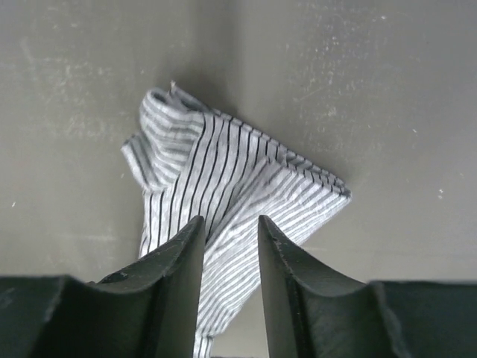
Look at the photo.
Operator: Please report the distance between the fingertips and the grey striped underwear. [millimetres]
Robot: 44
